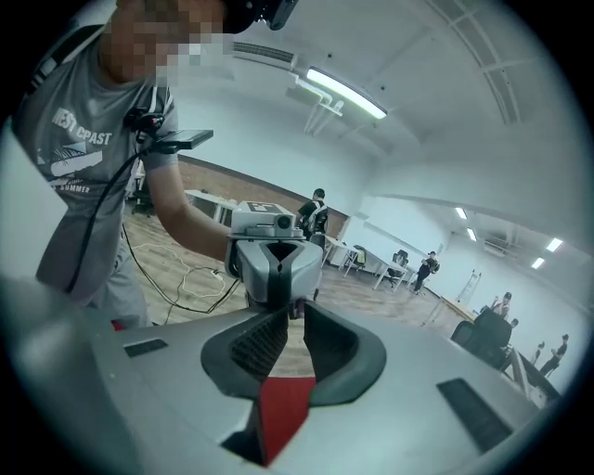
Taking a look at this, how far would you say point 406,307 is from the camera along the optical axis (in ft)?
10.071

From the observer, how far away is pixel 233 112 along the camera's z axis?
100.25 inches

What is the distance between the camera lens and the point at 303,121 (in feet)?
9.432

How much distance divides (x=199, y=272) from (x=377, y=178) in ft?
14.586

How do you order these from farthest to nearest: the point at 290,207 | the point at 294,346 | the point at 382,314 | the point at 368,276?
the point at 368,276
the point at 290,207
the point at 382,314
the point at 294,346

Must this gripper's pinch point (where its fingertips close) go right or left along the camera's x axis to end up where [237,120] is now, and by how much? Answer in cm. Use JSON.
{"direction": "left", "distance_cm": 143.4}

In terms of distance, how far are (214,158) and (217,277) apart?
280.4 cm

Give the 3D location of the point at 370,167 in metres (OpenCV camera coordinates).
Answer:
(2.108, -1.930, 3.505)

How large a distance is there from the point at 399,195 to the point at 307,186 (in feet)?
7.067

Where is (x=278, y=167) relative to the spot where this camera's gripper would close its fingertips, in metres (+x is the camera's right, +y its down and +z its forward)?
(-0.439, -1.687, 3.073)

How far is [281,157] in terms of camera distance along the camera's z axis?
10.194ft

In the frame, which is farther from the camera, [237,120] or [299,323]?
[237,120]

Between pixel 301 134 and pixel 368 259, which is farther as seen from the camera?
pixel 368 259

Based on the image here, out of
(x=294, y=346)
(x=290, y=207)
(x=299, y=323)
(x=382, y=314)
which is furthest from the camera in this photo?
(x=290, y=207)

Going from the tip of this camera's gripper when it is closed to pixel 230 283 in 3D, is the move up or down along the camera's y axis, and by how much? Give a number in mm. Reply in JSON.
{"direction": "down", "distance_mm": 668}

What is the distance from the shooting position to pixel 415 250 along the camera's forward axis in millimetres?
4831

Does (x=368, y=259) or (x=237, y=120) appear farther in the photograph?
(x=368, y=259)

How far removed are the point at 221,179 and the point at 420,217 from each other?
679.9 centimetres

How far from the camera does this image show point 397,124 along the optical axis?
2020 millimetres

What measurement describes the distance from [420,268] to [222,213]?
7.348m

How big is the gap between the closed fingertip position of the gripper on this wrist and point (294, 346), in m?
1.704

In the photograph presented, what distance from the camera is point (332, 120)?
2.647 metres

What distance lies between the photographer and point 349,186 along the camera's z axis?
3.599m

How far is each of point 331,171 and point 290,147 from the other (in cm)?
120.2

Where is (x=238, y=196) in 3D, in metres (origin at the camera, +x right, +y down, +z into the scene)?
(-1.474, -0.973, 3.311)

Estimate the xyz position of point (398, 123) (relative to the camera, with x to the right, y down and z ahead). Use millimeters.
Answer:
(2038, -2232, 1982)

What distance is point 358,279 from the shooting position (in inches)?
152.06
